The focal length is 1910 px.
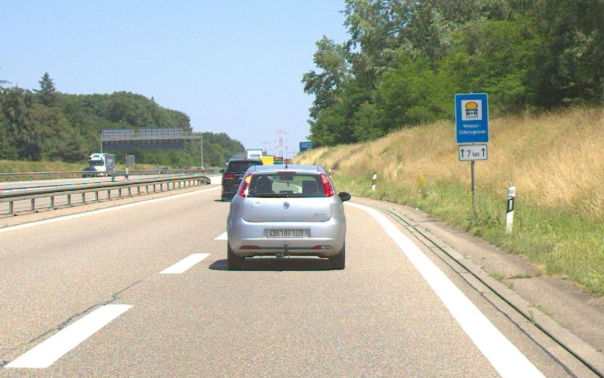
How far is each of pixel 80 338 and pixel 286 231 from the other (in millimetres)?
9080

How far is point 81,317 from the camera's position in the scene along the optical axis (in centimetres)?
1832

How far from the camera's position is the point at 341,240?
25.3 meters

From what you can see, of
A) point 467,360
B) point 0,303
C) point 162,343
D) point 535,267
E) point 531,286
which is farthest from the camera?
point 535,267

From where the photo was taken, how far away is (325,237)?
2520 cm

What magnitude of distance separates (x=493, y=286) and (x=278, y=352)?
27.1ft

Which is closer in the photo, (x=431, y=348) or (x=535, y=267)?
(x=431, y=348)

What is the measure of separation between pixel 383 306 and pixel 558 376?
20.1 ft

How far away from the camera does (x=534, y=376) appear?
13608 millimetres

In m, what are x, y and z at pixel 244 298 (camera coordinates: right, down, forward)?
(-0.64, 1.19, 21.13)

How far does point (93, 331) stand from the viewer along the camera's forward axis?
55.6 ft

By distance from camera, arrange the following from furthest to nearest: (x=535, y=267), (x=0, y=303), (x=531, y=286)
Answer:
(x=535, y=267) → (x=531, y=286) → (x=0, y=303)

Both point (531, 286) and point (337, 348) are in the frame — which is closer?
point (337, 348)

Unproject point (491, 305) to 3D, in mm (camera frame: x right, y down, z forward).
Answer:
(1985, 1215, 20063)

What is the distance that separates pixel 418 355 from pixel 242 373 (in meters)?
1.85

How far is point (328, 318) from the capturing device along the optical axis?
18456 mm

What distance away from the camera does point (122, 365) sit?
1420 centimetres

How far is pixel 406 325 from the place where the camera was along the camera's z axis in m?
17.8

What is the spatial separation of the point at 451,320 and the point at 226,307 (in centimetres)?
258

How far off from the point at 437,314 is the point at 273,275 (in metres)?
6.36

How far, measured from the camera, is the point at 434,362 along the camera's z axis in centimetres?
1453

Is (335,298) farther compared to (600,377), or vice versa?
(335,298)

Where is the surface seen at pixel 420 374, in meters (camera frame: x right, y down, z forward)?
(0.85, 1.32, 13.71)
